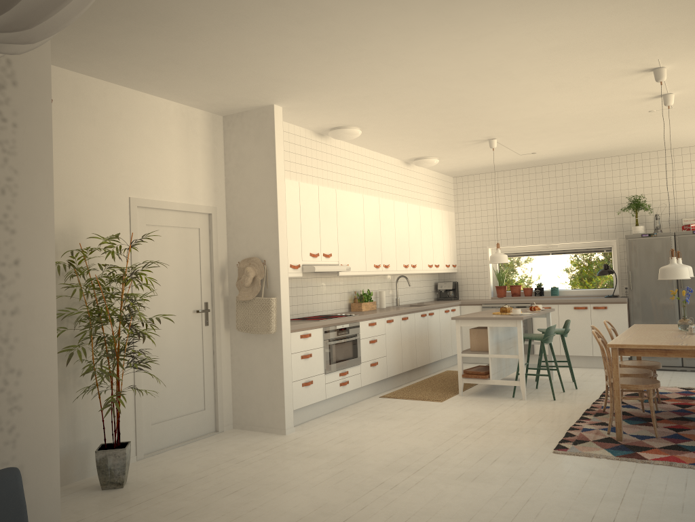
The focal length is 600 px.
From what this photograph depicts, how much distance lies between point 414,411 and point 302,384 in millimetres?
1195

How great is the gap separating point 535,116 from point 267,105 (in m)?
2.73

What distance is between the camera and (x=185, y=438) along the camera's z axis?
5.09 metres

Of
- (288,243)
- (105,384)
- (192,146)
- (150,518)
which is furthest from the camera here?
(288,243)

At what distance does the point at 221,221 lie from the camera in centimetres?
556

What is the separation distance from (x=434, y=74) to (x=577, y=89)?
1434 millimetres

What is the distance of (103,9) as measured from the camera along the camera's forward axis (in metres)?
3.39

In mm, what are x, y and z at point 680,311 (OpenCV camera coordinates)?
(4184, 691, 7564)

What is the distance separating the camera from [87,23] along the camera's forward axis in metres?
3.57

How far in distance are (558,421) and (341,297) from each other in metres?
2.91

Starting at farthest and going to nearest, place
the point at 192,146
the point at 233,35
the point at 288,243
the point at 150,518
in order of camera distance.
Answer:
the point at 288,243
the point at 192,146
the point at 233,35
the point at 150,518

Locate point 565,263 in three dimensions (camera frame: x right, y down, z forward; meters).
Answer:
(3.24, 0.10, 8.96)

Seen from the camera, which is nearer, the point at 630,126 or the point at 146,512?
the point at 146,512

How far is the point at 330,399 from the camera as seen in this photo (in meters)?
6.03

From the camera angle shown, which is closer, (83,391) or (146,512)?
(146,512)

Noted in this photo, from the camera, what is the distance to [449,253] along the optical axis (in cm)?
940

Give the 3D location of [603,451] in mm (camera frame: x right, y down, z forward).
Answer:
(1849, 1410, 4356)

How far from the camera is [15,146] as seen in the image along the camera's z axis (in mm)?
2165

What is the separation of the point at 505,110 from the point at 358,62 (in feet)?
6.72

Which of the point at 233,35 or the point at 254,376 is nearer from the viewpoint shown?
the point at 233,35

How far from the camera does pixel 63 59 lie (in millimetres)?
4105

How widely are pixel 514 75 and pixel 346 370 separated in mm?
3266

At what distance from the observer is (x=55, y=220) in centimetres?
416
